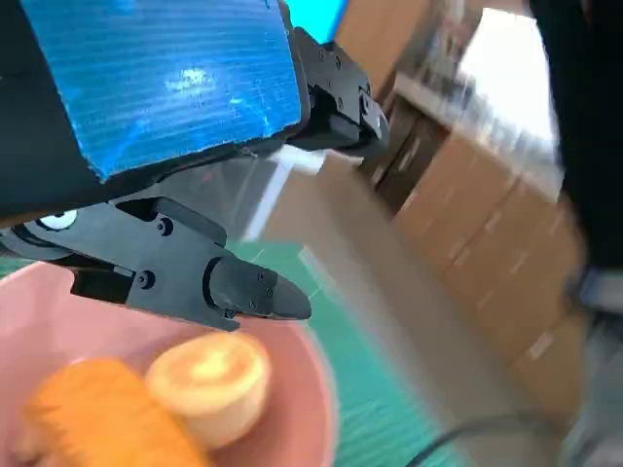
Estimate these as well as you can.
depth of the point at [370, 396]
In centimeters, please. 38.6 cm
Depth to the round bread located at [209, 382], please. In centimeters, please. 23.8 cm
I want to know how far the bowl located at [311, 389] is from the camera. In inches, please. 9.3 in
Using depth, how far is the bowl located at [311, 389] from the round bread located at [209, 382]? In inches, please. 2.5 in
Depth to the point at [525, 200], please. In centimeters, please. 205.5 cm
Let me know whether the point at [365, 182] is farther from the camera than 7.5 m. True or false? False
